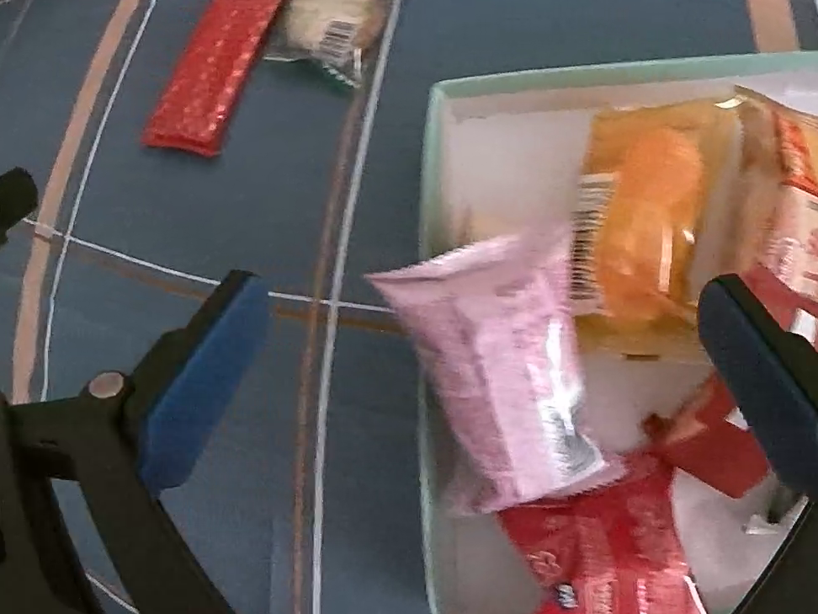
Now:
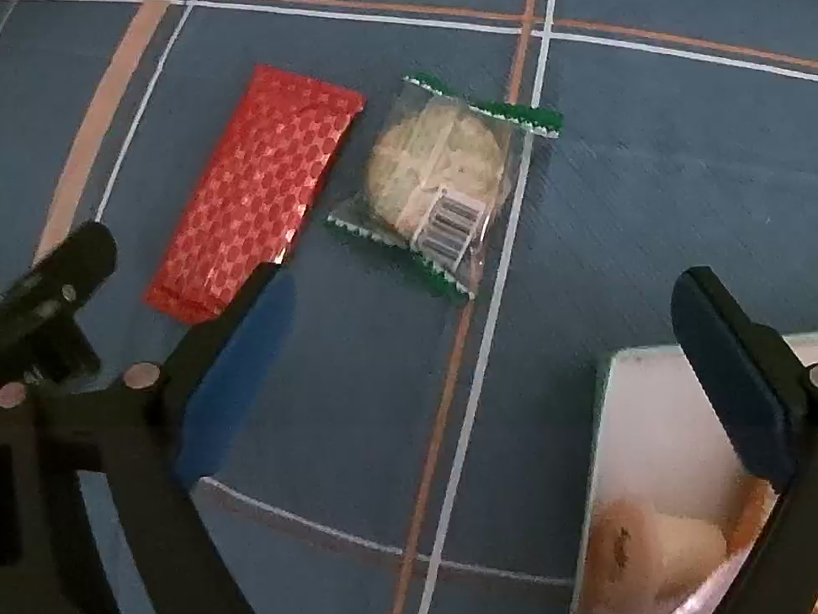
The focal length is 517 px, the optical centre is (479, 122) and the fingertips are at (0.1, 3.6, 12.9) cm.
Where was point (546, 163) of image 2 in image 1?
out of view
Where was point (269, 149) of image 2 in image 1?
[226, 26]
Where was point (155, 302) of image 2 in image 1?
[147, 142]
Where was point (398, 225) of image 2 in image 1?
[303, 44]
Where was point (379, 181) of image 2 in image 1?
[293, 21]
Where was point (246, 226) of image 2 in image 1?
[210, 75]
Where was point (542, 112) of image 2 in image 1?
out of view
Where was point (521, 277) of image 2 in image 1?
[394, 72]
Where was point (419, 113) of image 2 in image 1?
out of view
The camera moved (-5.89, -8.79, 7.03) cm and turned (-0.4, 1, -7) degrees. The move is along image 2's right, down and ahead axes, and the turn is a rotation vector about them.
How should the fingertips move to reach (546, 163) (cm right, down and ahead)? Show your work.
In image 1: out of view, so can't triangulate
Depth by eye ≈ 20.2 cm
Right of the camera = (x - centre x) * depth / focal length = (546 - 479) * 20.2 / 517 = 2.6 cm
Down from the camera = (y - centre y) * depth / focal length = (163 - 122) * 20.2 / 517 = 1.6 cm
From the fingertips = (right, down, depth) - fingertips = (2.6, 1.6, 20.2) - (0.1, 3.6, 12.9) = (2.5, -2.0, 7.3) cm
If I closed now, would that point be between the fingertips? no
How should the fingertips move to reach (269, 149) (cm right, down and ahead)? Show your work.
In image 1: (226, 26)
Lens distortion: too large to triangulate
Depth by eye ≈ 20.4 cm
Right of the camera ≈ -8.8 cm
Down from the camera ≈ 1.1 cm
From the fingertips = (right, down, depth) - fingertips = (-8.8, 1.1, 20.4) - (0.1, 3.6, 12.9) = (-8.9, -2.5, 7.5) cm
If I closed now, would that point be between the fingertips? no
